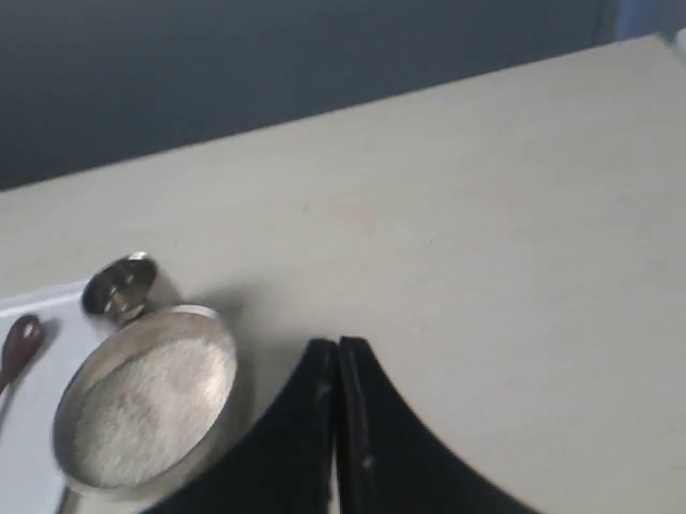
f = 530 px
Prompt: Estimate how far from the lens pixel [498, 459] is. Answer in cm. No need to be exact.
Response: approx. 36 cm

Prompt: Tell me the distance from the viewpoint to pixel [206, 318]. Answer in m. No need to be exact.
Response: approx. 0.43 m

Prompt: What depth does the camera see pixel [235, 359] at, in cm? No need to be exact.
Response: approx. 42 cm

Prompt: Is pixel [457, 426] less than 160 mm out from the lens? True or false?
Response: false

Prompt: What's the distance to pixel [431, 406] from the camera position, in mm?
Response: approx. 396 mm

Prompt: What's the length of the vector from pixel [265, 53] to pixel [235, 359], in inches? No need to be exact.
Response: approx. 24 in

